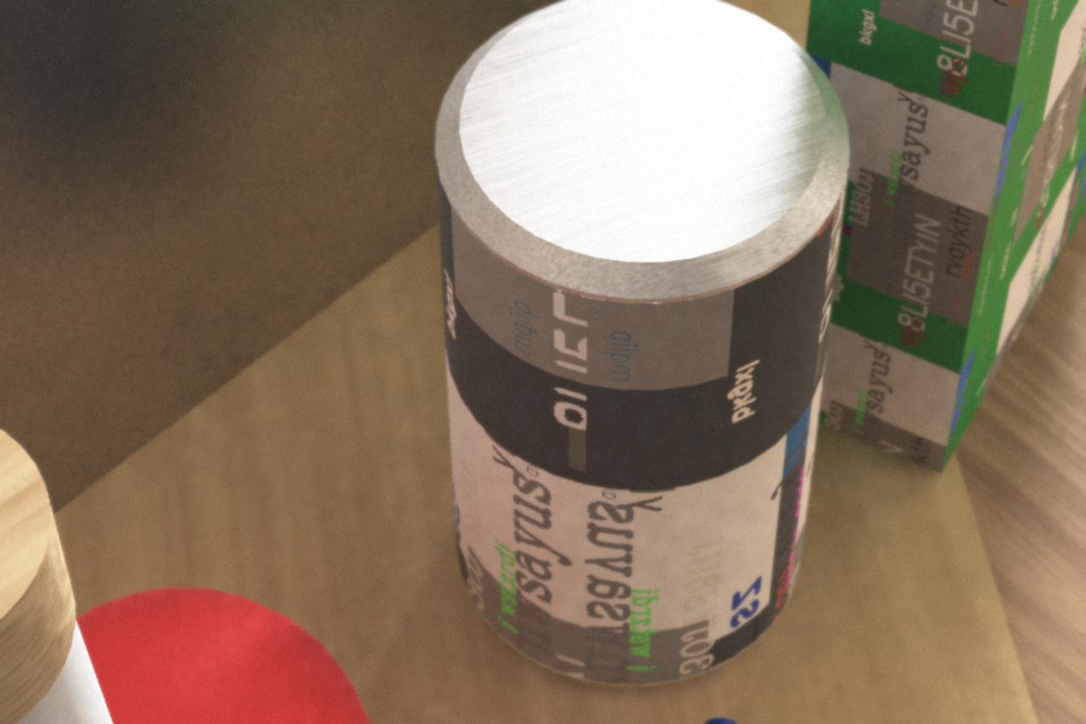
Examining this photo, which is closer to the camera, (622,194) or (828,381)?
(622,194)

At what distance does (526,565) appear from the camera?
0.493 m

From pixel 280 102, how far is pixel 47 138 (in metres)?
0.058

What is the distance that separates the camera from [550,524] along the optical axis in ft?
1.570

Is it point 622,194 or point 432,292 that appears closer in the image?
point 622,194

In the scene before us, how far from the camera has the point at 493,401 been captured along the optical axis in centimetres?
46.2

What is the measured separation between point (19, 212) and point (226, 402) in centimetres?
9.0

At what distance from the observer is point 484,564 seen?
507mm

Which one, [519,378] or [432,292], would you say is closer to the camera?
[519,378]

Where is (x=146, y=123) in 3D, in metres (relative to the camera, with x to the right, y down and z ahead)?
(-0.070, -0.042, 0.493)

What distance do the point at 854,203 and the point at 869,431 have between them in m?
0.065

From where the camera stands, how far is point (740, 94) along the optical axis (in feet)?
1.458

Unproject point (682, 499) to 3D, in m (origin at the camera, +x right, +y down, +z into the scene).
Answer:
(0.023, 0.023, 0.468)

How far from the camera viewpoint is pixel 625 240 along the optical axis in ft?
1.397

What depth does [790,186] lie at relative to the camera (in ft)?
1.418

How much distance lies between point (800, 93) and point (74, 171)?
13.0 centimetres

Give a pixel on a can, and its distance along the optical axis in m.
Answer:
(636, 328), 0.430 m

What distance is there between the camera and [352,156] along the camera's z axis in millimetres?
549
